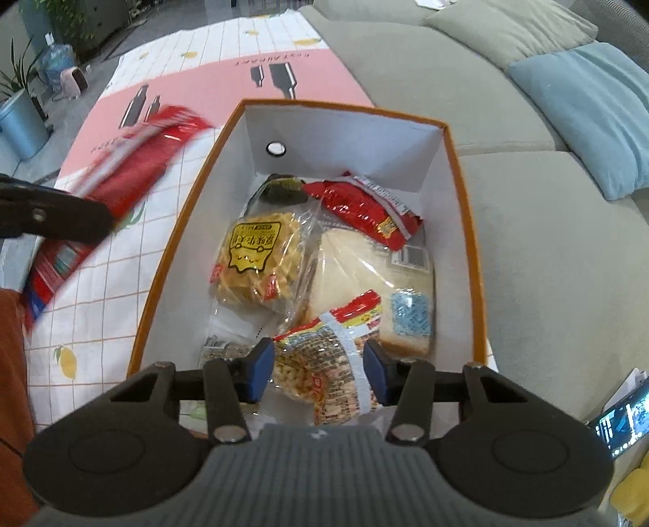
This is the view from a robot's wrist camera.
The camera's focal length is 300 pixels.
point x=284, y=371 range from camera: 22 centimetres
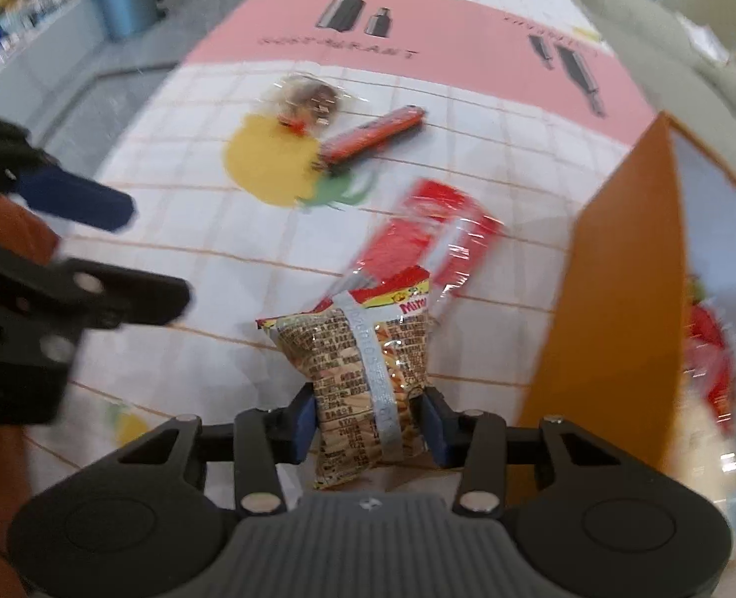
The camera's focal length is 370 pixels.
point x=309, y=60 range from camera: 30 centimetres
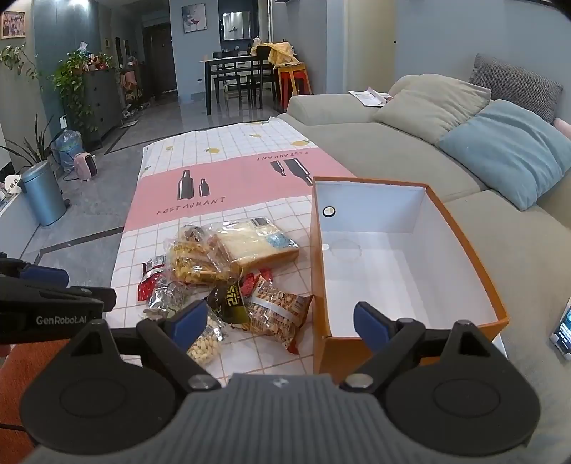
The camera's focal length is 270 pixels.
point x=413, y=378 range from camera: 5 centimetres
